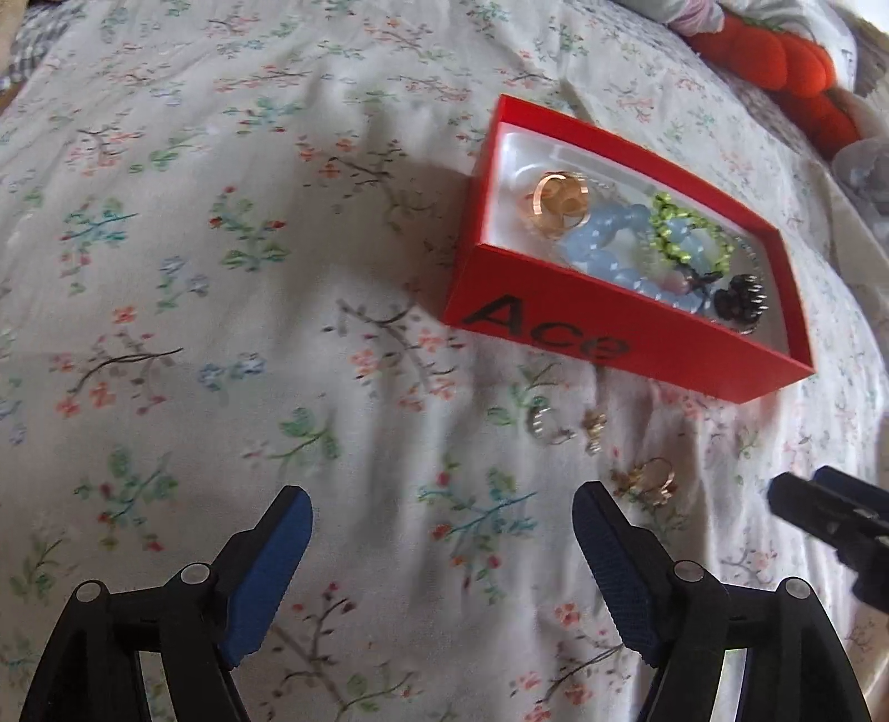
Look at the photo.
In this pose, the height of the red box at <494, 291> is 6cm.
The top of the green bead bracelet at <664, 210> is 5cm above the bed.
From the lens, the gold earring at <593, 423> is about 17cm away.
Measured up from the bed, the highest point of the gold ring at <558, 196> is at 5cm.
